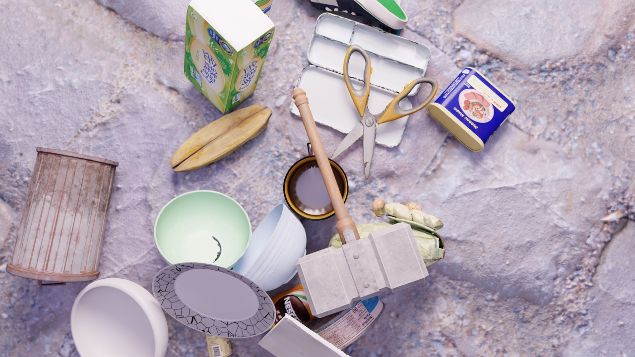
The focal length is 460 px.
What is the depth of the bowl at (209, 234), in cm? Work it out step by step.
Edge pixels: (154, 230), (251, 231)
Physical size ≈ 15.9 cm
Size in pixels = √((251 - 154)² + (231 - 230)²) = 97 px
Depth = focal length × physical size / size in pixels = 460 × 15.9 / 97 = 75.4 cm
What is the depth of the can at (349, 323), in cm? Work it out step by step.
Edge pixels: (309, 328), (381, 301)
Physical size ≈ 12.2 cm
Size in pixels = √((381 - 309)² + (328 - 301)²) = 77 px
Depth = focal length × physical size / size in pixels = 460 × 12.2 / 77 = 72.9 cm
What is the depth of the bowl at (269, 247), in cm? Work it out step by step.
Edge pixels: (297, 217), (254, 283)
Physical size ≈ 12.4 cm
Size in pixels = √((297 - 254)² + (283 - 217)²) = 79 px
Depth = focal length × physical size / size in pixels = 460 × 12.4 / 79 = 72.2 cm
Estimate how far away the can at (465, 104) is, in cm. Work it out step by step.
Edge pixels: (447, 87), (496, 129)
Physical size ≈ 11.1 cm
Size in pixels = √((496 - 447)² + (129 - 87)²) = 65 px
Depth = focal length × physical size / size in pixels = 460 × 11.1 / 65 = 78.6 cm
